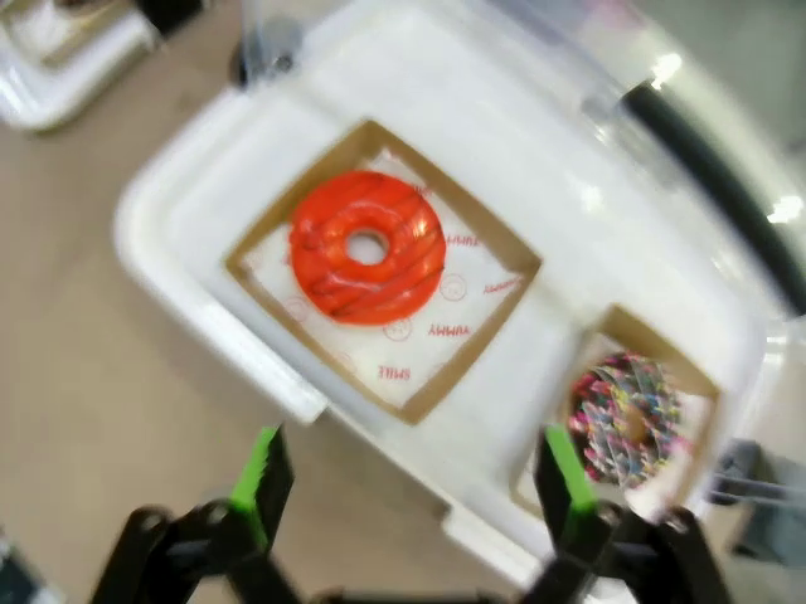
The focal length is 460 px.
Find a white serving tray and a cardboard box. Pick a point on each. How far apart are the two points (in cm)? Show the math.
White serving tray: at (617, 238), depth ≈ 31.1 cm
Cardboard box: at (362, 145), depth ≈ 26.9 cm
Difference across the image ≈ 19.1 cm
Depth difference = 31.1 - 26.9 = 4.2 cm
Straight-line distance = sqrt(difference across the image^2 + depth difference^2) = sqrt(19.1^2 + 4.2^2) = 19.6 cm
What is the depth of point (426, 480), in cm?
25.2
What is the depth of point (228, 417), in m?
0.262
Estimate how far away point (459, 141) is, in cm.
30.0
